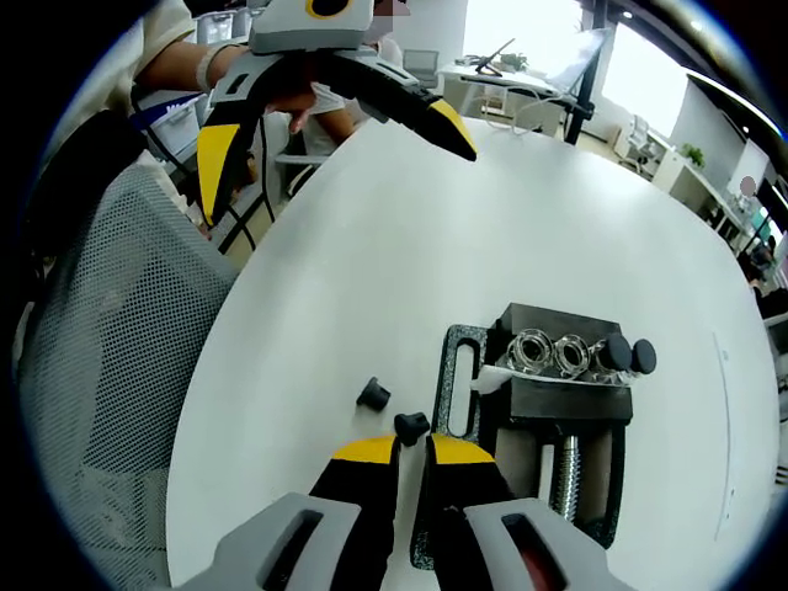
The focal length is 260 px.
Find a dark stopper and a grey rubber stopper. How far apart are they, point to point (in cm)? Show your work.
Dark stopper: pixel (371, 395), depth: about 13.3 cm
Grey rubber stopper: pixel (410, 426), depth: about 12.6 cm
Offset in the image plane: about 2.6 cm
Depth offset = 13.3 - 12.6 = 0.7 cm
Total distance = sqrt(offset in the image plane^2 + depth offset^2) = sqrt(2.6^2 + 0.7^2) = 2.7 cm
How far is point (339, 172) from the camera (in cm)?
28.2
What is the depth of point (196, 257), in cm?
16.9
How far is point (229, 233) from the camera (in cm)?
122.6
